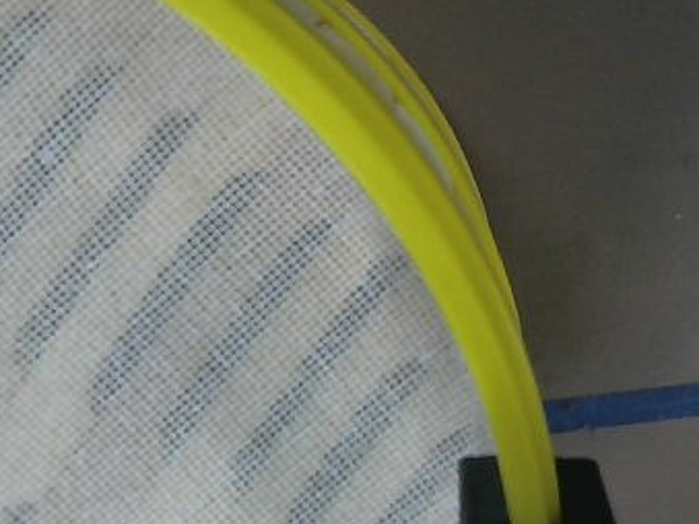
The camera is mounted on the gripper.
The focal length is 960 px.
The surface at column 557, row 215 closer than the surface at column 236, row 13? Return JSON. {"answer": false}
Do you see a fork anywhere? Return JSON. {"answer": false}
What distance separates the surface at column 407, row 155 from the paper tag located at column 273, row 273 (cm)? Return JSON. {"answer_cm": null}
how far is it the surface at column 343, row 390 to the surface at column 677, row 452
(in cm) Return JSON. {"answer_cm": 14.1}
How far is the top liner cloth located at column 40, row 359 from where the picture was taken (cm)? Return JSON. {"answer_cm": 16.9}
